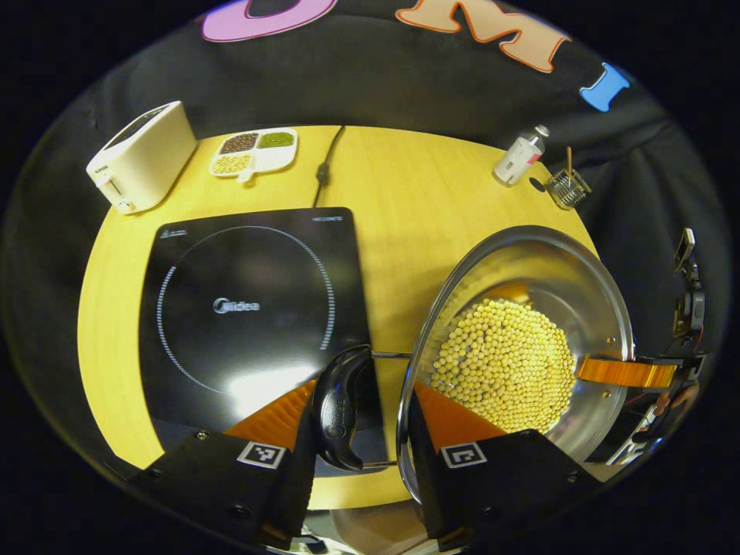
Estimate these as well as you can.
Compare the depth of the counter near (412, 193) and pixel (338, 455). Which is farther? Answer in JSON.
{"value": "counter near (412, 193)"}
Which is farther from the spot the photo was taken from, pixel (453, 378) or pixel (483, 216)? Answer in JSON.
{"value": "pixel (483, 216)"}
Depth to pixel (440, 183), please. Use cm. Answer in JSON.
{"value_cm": 40.5}
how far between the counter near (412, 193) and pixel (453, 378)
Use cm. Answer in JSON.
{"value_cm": 32.0}
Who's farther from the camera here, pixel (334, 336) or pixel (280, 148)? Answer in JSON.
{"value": "pixel (280, 148)"}
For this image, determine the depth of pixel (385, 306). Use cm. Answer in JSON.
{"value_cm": 29.6}
